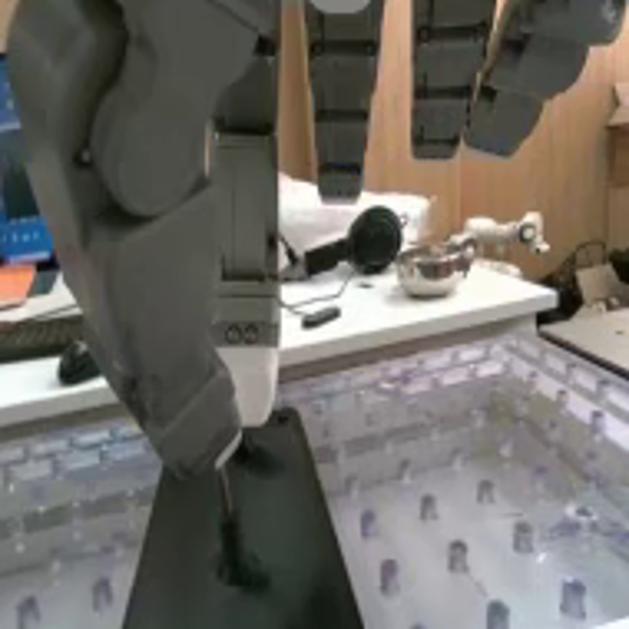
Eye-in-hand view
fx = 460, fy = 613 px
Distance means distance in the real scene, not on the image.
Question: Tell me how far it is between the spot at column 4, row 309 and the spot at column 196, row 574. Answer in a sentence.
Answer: Between the spot at column 4, row 309 and the spot at column 196, row 574, the distance is 118.9 centimetres.

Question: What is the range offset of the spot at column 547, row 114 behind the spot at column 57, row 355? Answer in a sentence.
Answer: How much farther the spot at column 547, row 114 is than the spot at column 57, row 355 from the camera: 198.5 centimetres.

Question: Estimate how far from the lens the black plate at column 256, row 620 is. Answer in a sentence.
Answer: The camera sees the black plate at column 256, row 620 at a depth of 12.9 centimetres.

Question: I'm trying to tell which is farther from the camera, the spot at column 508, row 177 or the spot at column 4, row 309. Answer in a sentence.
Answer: Comparing the spot at column 508, row 177 with the spot at column 4, row 309, the object at greater depth is the spot at column 508, row 177.

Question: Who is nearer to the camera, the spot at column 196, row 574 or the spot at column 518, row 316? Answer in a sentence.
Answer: In this photo, of the spot at column 196, row 574 and the spot at column 518, row 316, the one closer to the camera is the spot at column 196, row 574.

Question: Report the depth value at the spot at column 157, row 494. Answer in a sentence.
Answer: Relative to the camera, the spot at column 157, row 494 sits at a depth of 19.0 centimetres.

